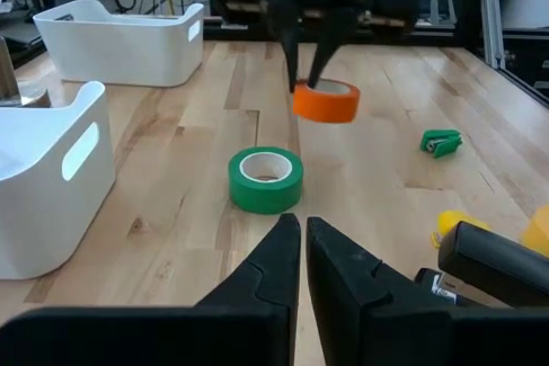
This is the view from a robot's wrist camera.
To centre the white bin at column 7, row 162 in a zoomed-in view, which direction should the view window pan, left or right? left
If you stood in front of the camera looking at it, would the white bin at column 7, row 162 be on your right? yes
